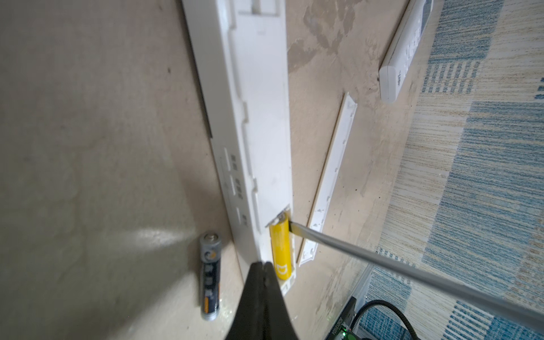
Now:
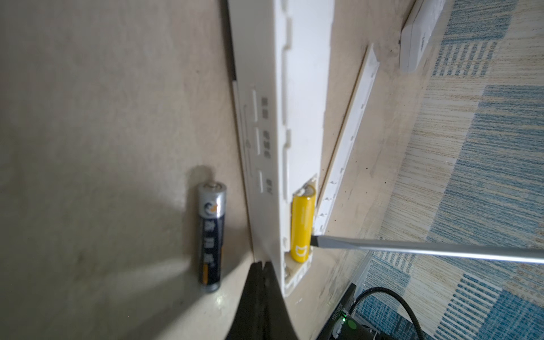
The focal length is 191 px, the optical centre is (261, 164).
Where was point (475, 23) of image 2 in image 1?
[458, 44]
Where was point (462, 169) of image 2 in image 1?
[455, 181]
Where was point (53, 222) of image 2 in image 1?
[102, 279]
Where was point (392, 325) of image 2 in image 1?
[396, 338]
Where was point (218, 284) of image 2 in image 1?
[216, 311]
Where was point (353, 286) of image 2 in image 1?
[353, 299]
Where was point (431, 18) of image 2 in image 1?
[406, 57]
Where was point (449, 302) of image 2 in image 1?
[451, 313]
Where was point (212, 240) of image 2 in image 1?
[211, 278]
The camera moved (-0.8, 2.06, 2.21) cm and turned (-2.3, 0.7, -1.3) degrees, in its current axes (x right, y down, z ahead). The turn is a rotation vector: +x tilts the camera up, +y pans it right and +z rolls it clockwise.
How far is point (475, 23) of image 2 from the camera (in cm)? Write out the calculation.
Match in image 1: (458, 44)
Lens distortion: small, but non-square pixels can throw off triangulation
Depth by eye ≈ 41.7 cm
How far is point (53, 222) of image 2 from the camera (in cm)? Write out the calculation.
Match in image 1: (102, 279)
Lens distortion: small, but non-square pixels can throw off triangulation
Depth by eye ≈ 4.4 cm
